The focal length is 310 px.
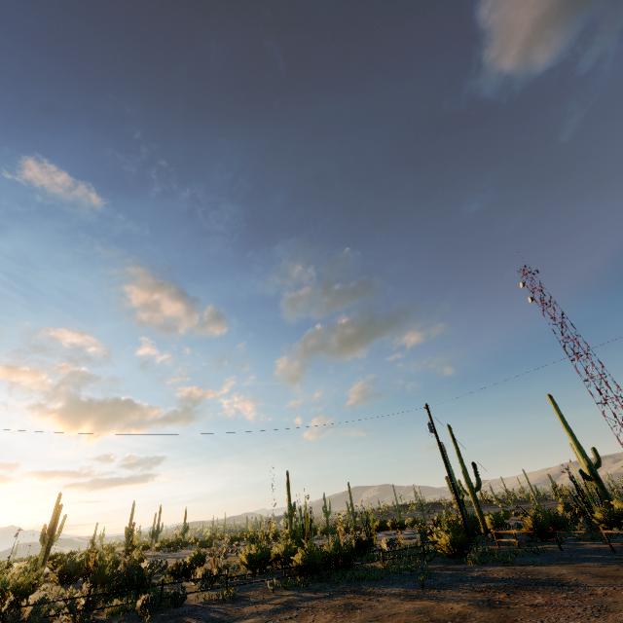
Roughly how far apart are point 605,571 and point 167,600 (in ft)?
56.6

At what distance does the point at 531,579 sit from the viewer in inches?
432

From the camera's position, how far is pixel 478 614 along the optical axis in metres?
7.96

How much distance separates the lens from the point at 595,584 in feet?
31.2

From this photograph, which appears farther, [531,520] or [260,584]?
[531,520]

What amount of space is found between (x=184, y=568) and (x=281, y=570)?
328 inches

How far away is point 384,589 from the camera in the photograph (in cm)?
1183

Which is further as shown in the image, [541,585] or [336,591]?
[336,591]

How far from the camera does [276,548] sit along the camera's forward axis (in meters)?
22.3

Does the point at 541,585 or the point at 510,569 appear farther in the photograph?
the point at 510,569

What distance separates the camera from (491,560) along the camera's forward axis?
14.8 metres

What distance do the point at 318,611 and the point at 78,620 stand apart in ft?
33.8

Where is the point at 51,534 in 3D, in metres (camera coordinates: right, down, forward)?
(-30.07, 25.80, 35.97)

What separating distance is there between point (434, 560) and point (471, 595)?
9.26 meters

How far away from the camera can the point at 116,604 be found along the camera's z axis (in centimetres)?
1366

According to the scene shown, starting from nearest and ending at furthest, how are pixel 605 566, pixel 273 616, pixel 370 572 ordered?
pixel 273 616, pixel 605 566, pixel 370 572

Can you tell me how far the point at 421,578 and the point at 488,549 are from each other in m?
7.75

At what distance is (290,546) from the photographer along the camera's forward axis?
2027 centimetres

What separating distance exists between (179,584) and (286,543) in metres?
6.93

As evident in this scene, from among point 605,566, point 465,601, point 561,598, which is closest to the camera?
point 561,598

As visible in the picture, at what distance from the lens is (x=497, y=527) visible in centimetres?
2831

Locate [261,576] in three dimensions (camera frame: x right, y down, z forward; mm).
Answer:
(-2952, 15621, 18344)

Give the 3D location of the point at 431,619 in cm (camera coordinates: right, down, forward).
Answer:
(312, 799, 808)
